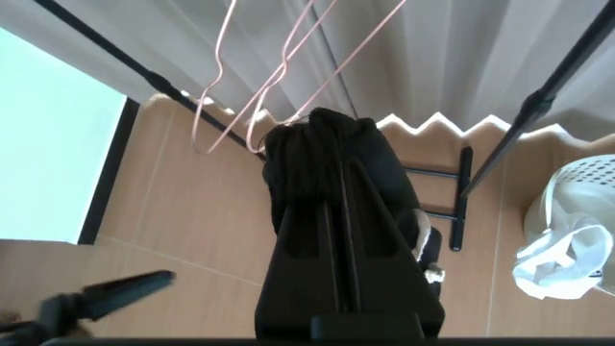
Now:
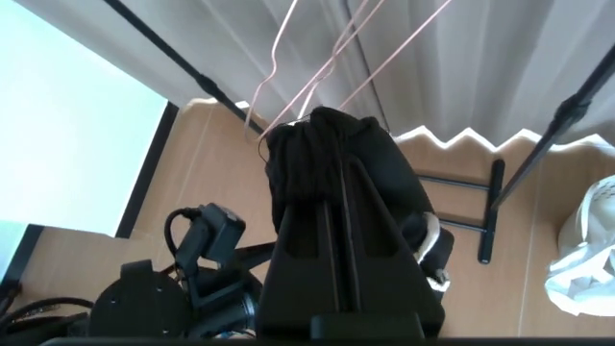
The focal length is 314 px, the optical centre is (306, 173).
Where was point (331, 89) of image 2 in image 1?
[297, 81]
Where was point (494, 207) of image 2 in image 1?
[464, 195]
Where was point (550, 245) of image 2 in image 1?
[516, 232]
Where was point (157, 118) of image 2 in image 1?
[116, 115]
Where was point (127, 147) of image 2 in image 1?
[84, 147]
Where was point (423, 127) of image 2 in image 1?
[393, 115]
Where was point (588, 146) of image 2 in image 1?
[550, 134]
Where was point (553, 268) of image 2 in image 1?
[520, 255]
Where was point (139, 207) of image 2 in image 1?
[103, 210]
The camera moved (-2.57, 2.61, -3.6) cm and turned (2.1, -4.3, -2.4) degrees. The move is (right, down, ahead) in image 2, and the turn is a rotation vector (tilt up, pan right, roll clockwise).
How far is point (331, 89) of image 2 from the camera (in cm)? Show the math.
In image 1: (297, 81)
Lens distortion: small
Corrected for the turn = (297, 81) rotated by (-2.1, 4.3, 2.4) degrees = (324, 93)
Shift in x = 324 - 331 = -7 px, too small to triangulate
Depth ≈ 113.1 cm
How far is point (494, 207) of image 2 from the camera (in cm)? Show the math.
In image 1: (464, 195)
Lens distortion: small
Corrected for the turn = (464, 195) rotated by (-2.1, 4.3, 2.4) degrees = (494, 215)
Shift in y = 215 - 207 = 8 px, too small to triangulate
Depth ≈ 107.2 cm
